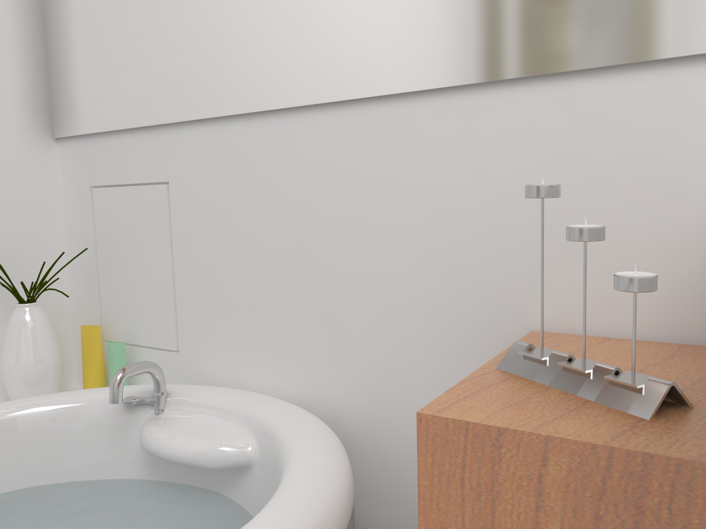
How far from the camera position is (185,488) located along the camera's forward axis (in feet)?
3.29

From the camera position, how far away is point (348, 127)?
94cm

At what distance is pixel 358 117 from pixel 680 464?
2.18 ft

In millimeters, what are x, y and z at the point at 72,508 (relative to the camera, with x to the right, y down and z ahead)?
(-432, 376, 942)

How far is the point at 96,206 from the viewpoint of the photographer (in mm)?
1289

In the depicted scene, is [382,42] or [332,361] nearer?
[382,42]

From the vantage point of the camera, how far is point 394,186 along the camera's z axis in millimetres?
915

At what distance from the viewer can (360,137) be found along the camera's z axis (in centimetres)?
94

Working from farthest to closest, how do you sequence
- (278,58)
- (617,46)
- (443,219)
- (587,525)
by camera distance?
1. (278,58)
2. (443,219)
3. (617,46)
4. (587,525)

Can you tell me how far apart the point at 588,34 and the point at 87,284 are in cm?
109

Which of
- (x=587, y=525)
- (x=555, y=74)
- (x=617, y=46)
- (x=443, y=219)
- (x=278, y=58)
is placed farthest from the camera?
(x=278, y=58)

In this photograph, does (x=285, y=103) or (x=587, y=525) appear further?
(x=285, y=103)

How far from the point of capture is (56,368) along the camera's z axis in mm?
1210

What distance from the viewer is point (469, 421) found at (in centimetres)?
50

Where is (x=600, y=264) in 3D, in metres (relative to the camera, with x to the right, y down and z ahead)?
(0.31, 0.00, 0.77)

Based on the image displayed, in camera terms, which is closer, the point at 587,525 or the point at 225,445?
the point at 587,525

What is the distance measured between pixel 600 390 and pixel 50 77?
4.16 ft

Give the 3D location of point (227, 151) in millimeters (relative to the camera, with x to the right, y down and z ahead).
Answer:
(-221, -200, 1080)

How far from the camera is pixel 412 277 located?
3.00 feet

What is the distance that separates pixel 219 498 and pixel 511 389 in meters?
0.59

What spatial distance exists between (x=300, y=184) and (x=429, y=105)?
26 centimetres

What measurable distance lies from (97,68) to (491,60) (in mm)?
821

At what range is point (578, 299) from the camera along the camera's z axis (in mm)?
791
